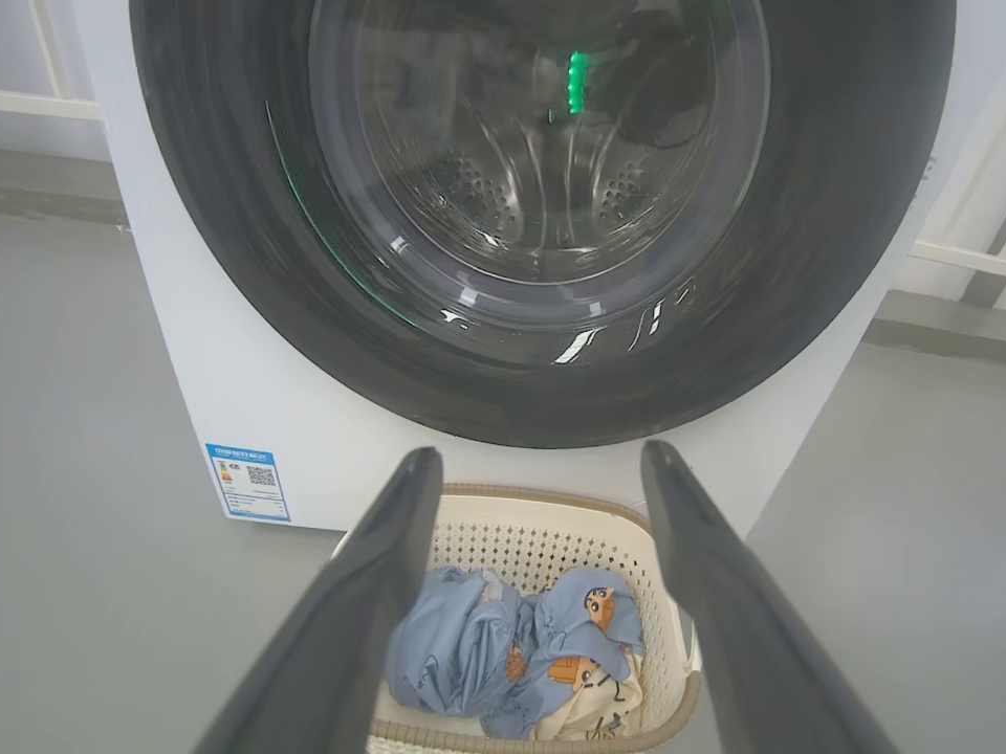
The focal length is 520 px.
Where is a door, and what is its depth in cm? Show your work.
Position in the image: (807, 263)
Opposite edges: (195, 224), (898, 224)
Span in pixels = 898 - 195 = 703 px
Physical span: about 48.1 cm
Depth = focal length * physical span / span in pixels = 520 * 48.1 / 703 = 35.6 cm
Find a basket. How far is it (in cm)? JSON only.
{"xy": [536, 524], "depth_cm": 54.4}
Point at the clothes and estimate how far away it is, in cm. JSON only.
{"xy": [515, 649], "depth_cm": 47.4}
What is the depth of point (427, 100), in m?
0.367
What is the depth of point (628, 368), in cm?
41.4
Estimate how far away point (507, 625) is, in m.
0.449
